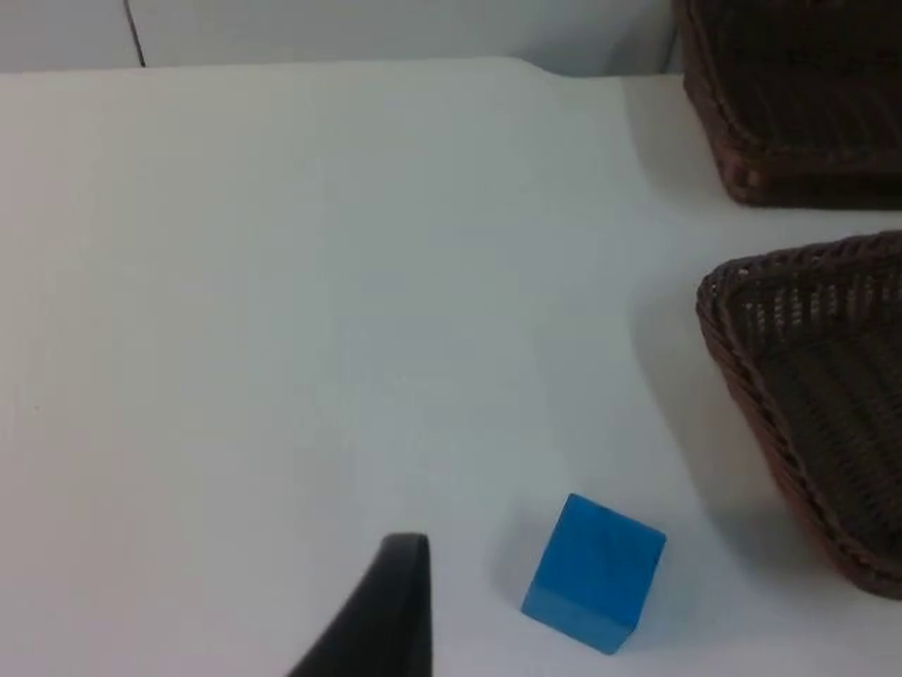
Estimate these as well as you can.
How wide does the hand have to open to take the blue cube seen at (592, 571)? Something like 49 mm.
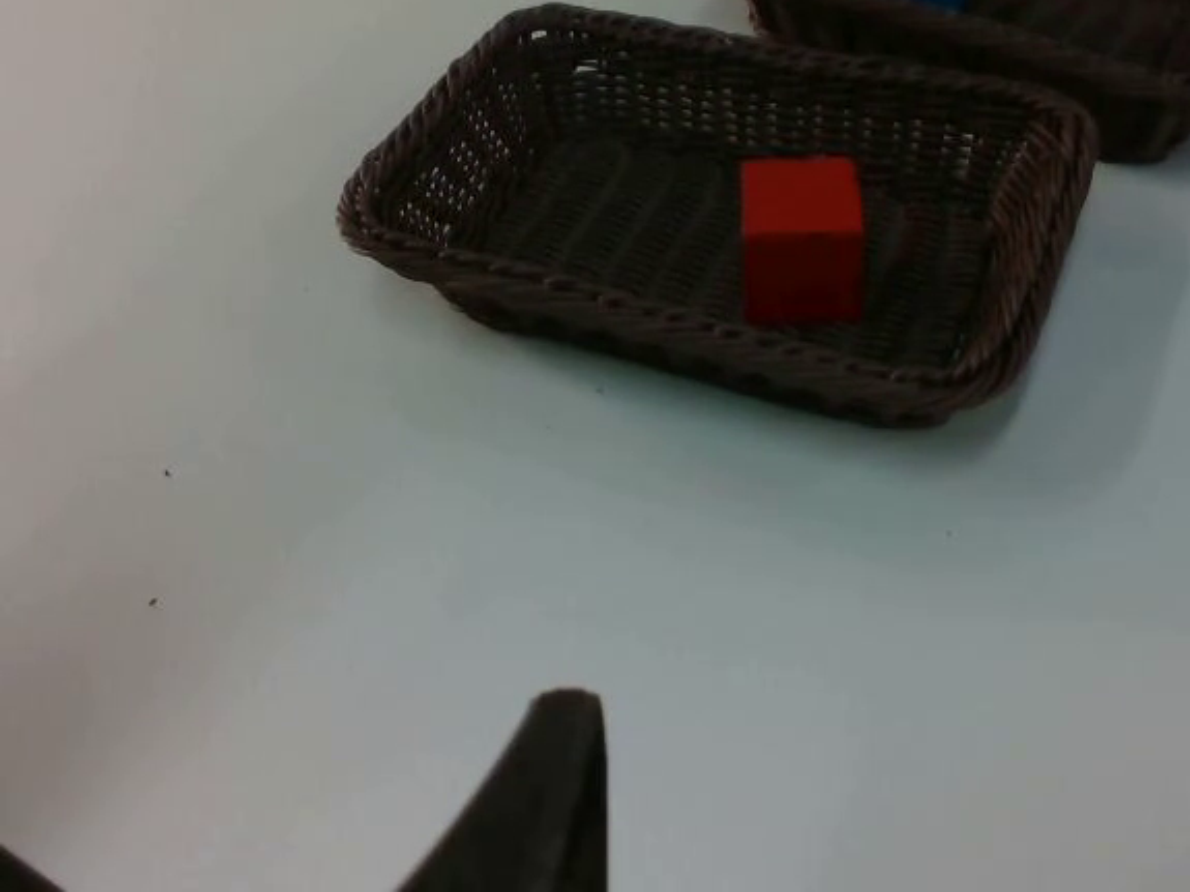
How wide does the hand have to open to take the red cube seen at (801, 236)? Something like 47 mm.
